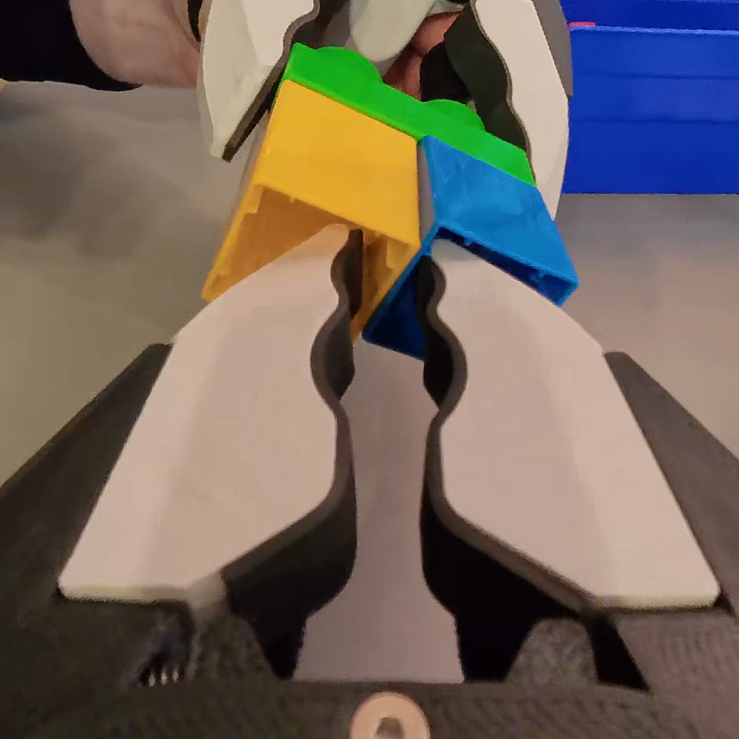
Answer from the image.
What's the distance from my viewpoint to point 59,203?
Maybe 0.340 meters.
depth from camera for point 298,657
That's 0.206 meters.
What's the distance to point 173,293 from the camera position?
0.301 meters.
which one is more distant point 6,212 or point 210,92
Point 6,212, I'd say.
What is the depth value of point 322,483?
I'd estimate 0.078 meters.
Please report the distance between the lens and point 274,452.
Its depth is about 0.082 meters.
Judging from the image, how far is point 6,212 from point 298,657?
Approximately 0.266 meters.
